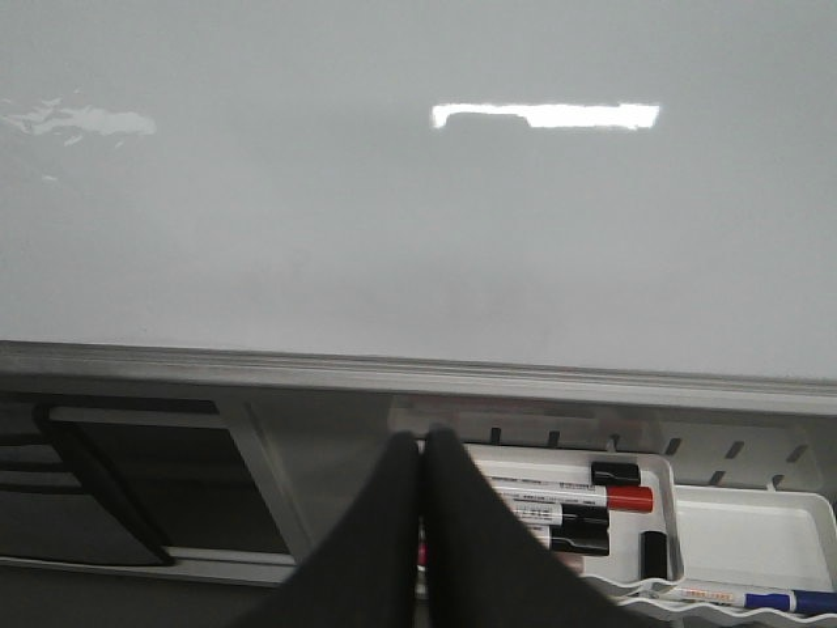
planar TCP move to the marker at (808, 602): right: 0.238 m, down: 0.240 m
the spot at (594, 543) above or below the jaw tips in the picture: below
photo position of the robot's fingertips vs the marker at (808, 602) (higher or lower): higher
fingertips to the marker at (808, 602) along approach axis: 0.202 m
